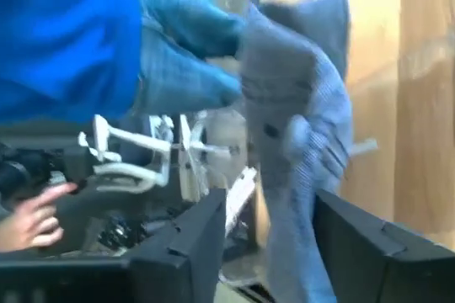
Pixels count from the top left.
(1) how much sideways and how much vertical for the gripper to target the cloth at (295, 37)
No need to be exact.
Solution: right: 1 cm, then up: 6 cm
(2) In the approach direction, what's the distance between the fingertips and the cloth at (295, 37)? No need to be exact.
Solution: 2 cm
